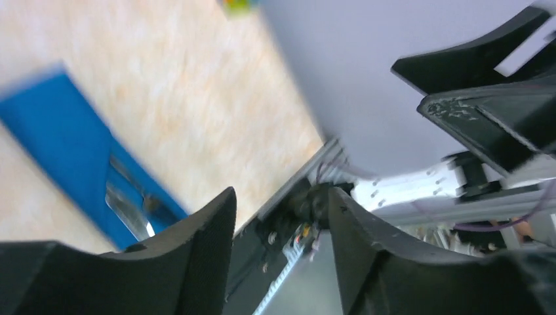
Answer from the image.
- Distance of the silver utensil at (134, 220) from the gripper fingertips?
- Something like 11.4 in.
